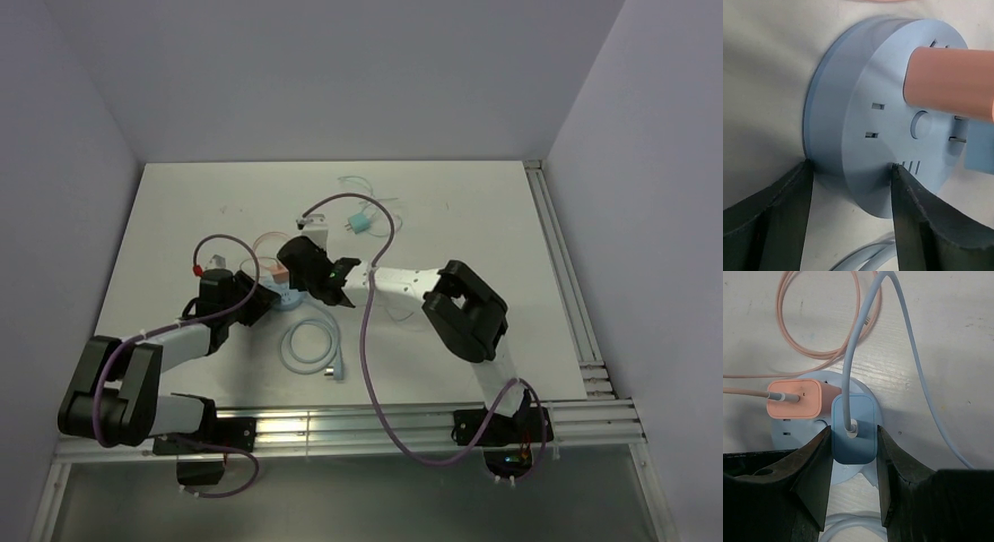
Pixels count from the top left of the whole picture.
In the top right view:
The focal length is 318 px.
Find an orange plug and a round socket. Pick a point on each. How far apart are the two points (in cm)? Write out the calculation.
Orange plug: at (965, 85), depth ≈ 11.9 cm
Round socket: at (865, 122), depth ≈ 13.3 cm
Difference in the image plane ≈ 4.0 cm
Depth difference = 13.3 − 11.9 = 1.4 cm
Straight-line distance = √(difference in the image plane² + depth difference²) = √(4.0² + 1.4²) = 4.2 cm
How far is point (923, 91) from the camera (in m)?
0.134
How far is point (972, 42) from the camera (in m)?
0.223
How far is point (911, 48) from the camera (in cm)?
13.9
